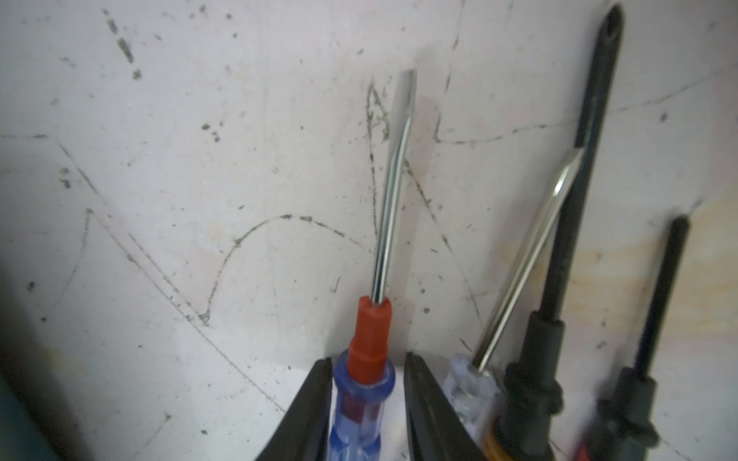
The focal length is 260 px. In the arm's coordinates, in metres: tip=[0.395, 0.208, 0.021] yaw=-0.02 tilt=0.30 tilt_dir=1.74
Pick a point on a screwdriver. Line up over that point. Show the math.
Screwdriver: pixel (362, 370)
Where the gripper would land: (366, 374)
Gap right in the picture: about 0.000 m
Gap up in the picture: about 0.011 m
Picture right, in the arm's axes = (cos(yaw), sin(yaw)) = (cos(-0.02), sin(-0.02)) = (1.000, -0.020)
Picture up, in the arm's axes = (-sin(yaw), cos(yaw)) = (0.020, 1.000)
Move = gap right * picture right + gap up * picture up = 0.000 * (1.000, -0.020) + 0.011 * (0.020, 1.000) = (0.000, 0.011) m
Target = tip + move = (0.395, 0.208) + (0.000, 0.011) = (0.395, 0.219) m
Length of the move = sqrt(0.000^2 + 0.011^2) = 0.011 m
Lined up to begin with (within 0.02 m)? 0.011 < 0.02, so yes
